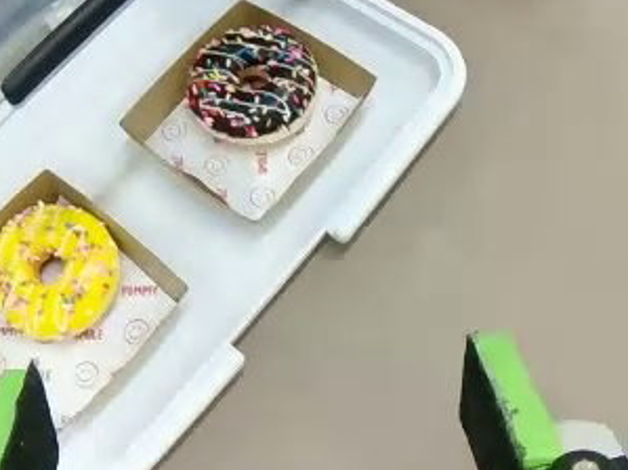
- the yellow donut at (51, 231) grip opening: 9 cm
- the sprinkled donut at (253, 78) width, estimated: 9 cm
